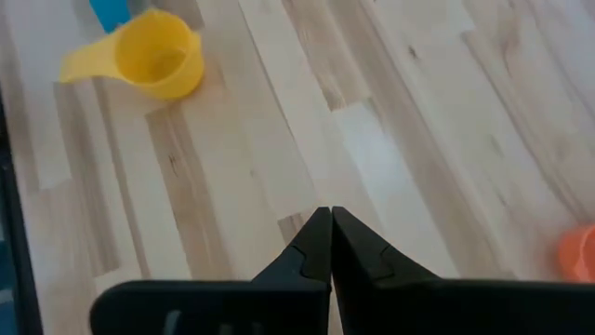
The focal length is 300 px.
1. Looking at this photo's reflection in a mirror, which side of the picture is the yellow plastic measuring cup at <147, 55> on, left or right?
right
2. Quick one: tapping the small orange-red plastic scoop-cup at <577, 242> to move it farther from the yellow plastic measuring cup at <147, 55>. right or left side, as seen in the image?
left
